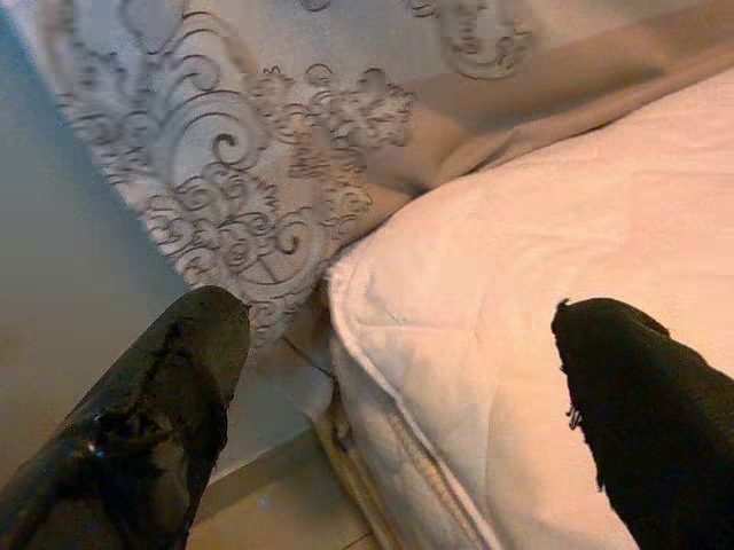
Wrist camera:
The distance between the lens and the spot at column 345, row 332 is 0.364 m.
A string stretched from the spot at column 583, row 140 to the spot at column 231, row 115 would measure 0.367 m.
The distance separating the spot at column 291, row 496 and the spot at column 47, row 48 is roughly 0.784 m.
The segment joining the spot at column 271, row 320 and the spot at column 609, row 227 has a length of 0.283 m.
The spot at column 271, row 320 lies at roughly 0.373 m from the camera.
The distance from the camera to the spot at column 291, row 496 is 0.840 m.
